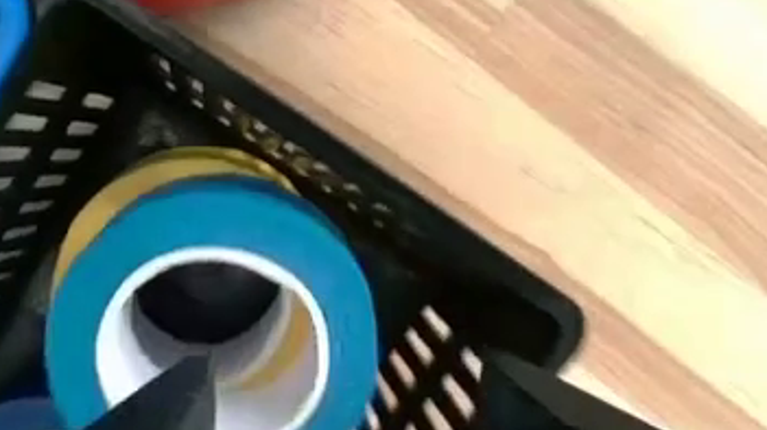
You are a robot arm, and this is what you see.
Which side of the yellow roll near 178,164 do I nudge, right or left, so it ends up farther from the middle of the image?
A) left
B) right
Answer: B
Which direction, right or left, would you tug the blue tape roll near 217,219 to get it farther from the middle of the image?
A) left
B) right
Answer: A
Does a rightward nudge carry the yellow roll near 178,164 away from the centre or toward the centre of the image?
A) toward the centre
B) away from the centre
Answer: A
